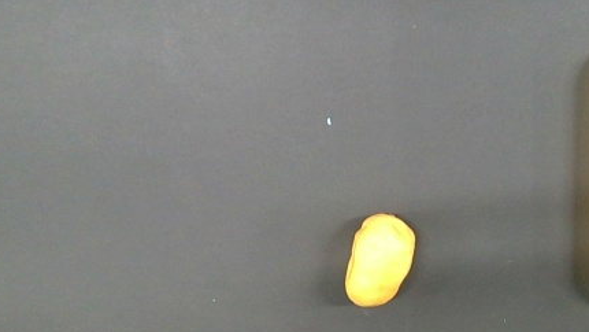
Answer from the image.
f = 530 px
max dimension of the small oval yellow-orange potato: 0.090 m
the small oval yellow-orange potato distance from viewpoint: 0.494 m
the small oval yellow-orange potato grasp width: 0.057 m
